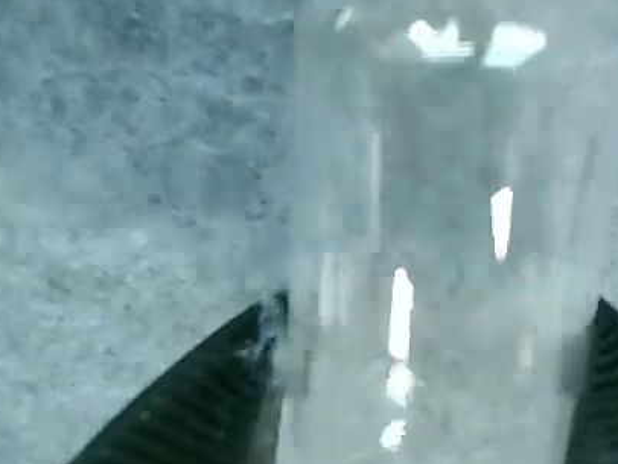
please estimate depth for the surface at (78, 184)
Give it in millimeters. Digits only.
133
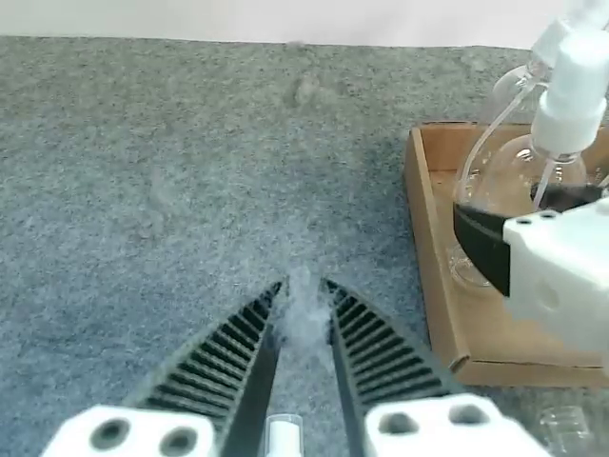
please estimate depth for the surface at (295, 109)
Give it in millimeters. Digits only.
345
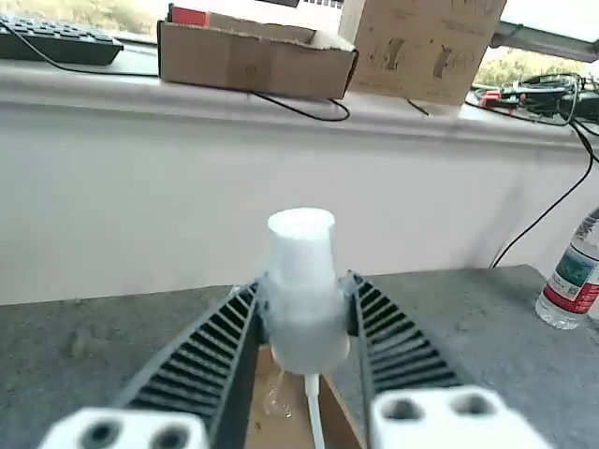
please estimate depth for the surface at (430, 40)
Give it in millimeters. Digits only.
558
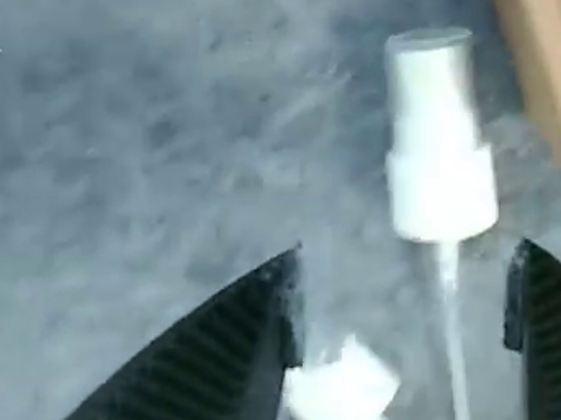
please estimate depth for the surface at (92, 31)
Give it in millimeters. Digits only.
168
